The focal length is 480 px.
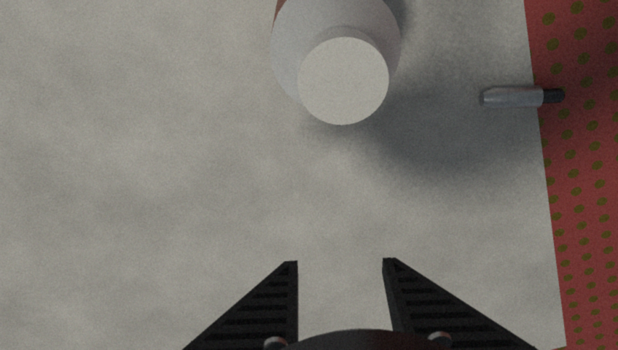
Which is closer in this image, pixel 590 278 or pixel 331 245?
pixel 331 245

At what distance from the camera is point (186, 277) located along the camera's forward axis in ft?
1.150

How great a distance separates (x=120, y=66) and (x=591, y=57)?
26.7 cm

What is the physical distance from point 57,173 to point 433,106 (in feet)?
0.777

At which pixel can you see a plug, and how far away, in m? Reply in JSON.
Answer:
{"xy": [519, 97], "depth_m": 0.273}

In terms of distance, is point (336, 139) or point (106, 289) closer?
point (336, 139)

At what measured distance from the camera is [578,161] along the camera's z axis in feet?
1.017

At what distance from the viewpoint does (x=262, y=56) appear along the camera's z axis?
0.270 metres

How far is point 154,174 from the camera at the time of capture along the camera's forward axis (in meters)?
0.307

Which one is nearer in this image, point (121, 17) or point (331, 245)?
point (121, 17)

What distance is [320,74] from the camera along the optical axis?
15.7 centimetres

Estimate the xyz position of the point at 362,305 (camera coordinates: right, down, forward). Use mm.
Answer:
(41, 100, 369)

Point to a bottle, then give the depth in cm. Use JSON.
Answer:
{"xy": [335, 55], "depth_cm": 15.4}

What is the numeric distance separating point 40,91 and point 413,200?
23.7cm

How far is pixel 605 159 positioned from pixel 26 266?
399 mm

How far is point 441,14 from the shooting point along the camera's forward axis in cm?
26.1

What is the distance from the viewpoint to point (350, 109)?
0.535 ft

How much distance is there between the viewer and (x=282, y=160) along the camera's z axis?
30.4 cm

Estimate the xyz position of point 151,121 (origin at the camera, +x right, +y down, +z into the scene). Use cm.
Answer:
(-9.4, -3.2, 28.8)
